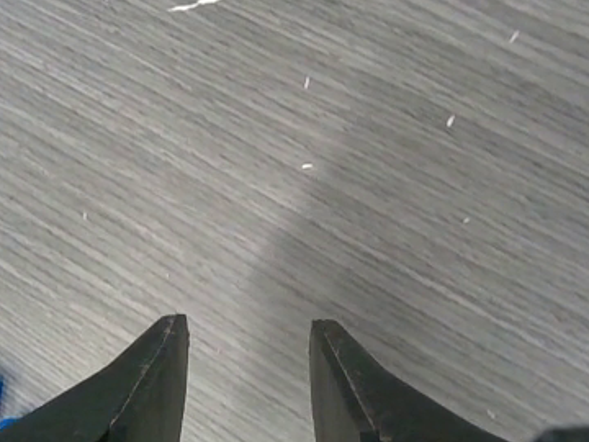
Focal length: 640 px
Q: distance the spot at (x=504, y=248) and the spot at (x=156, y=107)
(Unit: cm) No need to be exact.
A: 11 cm
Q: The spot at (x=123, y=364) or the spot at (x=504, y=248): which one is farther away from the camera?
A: Probably the spot at (x=504, y=248).
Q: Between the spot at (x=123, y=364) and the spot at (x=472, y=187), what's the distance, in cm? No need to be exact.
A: Looks like 11 cm.
